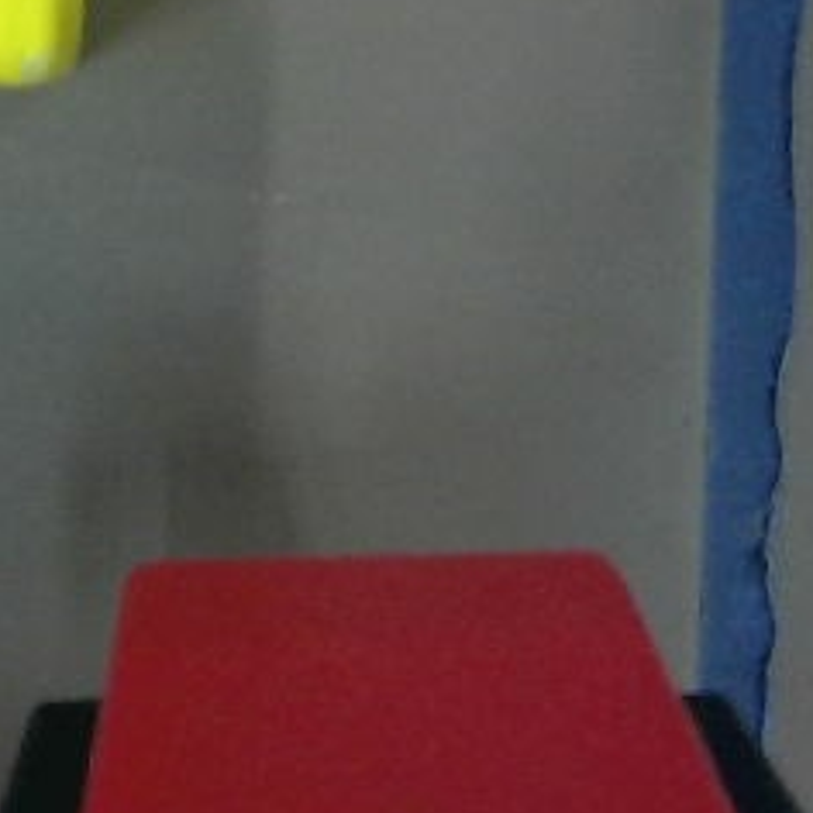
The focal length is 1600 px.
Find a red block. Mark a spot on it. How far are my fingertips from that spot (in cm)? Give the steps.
Where the fingertips would meet: pixel (374, 786), depth ≈ 16.0 cm
Red block: pixel (404, 794), depth ≈ 11.9 cm
Forward = object depth - fingertip depth = 11.9 - 16.0 = -4.1 cm
Right of the fingertips ≈ -0.1 cm
Down from the fingertips ≈ -1.4 cm
Distance = √(forward² + right² + down²) = √((-4.1)² + (-0.1)² + (-1.4)²) = 4.3 cm
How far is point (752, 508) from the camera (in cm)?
18.9
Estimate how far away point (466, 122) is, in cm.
18.3
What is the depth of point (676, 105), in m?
0.184
